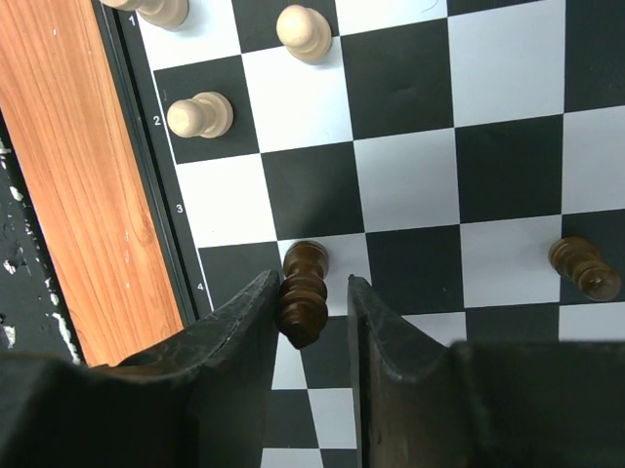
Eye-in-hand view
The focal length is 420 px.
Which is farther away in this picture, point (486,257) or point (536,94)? Point (486,257).
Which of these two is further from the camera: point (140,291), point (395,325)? Point (140,291).
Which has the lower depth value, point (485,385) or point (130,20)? Point (485,385).
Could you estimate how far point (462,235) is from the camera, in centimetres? 16 cm.
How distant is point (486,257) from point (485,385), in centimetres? 14 cm.
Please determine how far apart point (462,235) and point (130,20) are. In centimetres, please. 14 cm.
